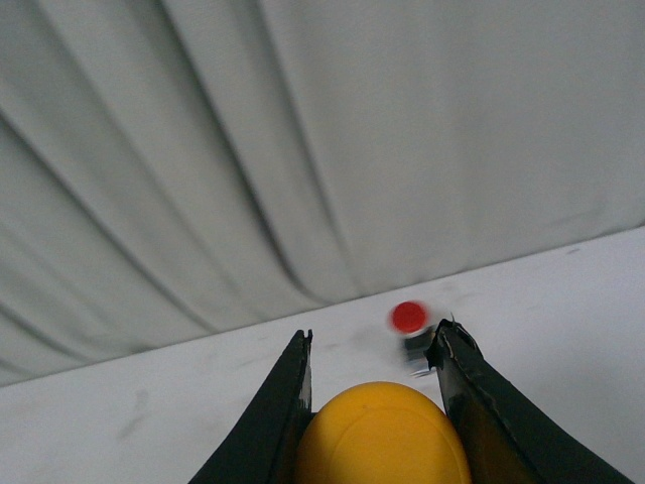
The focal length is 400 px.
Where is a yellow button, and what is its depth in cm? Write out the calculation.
Location: (379, 433)
Endpoints: (304, 433), (456, 433)
Apparent size = 456 − 304 = 152 px
True size ≈ 3.0 cm
Depth = focal length × true size / apparent size = 400 × 3.0 / 152 = 7.9 cm
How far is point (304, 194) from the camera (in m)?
0.405
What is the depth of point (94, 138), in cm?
36.7
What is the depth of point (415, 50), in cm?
31.5
